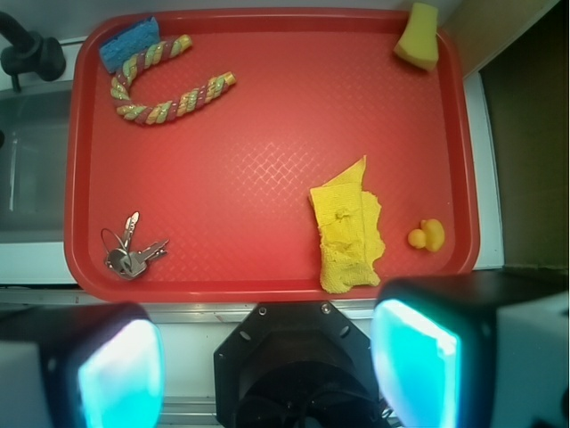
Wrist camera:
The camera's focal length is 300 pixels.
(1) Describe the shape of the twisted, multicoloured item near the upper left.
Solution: Curved like a U
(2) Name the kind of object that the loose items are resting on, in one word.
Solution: Tray
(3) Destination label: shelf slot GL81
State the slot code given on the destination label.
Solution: The slot code is GL81.
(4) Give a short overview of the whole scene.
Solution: Several small items are spread out, including a bunch of keys, a twisted striped rope-like piece, a crumpled yellow cloth and a small yellow duck. A blue item and a yellow sponge-like block sit near the top corners. Dark gripper parts with glowing bluish areas are visible along the bottom edge.
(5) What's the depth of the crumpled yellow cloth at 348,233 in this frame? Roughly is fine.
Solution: approx. 280 millimetres
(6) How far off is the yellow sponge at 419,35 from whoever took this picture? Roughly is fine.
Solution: approx. 292 millimetres
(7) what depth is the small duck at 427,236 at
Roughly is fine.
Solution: approx. 287 millimetres
